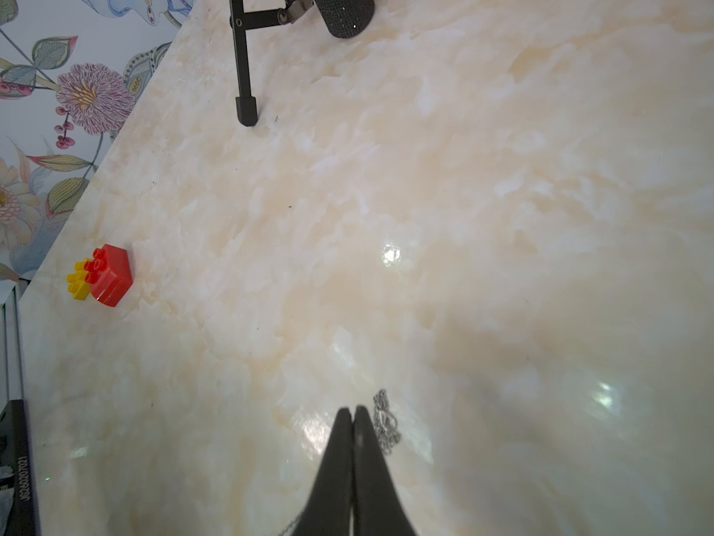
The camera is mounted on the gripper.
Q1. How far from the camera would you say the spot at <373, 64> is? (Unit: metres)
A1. It's roughly 0.200 m from the lens.

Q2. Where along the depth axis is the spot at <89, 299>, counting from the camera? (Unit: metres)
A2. It's 0.315 m away.

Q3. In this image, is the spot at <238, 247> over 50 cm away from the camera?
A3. No.

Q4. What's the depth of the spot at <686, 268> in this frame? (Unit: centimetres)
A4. Depth: 10.3 cm.

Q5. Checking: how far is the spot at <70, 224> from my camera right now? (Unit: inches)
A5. Roughly 15.8 in.

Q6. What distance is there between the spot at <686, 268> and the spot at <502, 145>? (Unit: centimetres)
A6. approx 8.0 cm

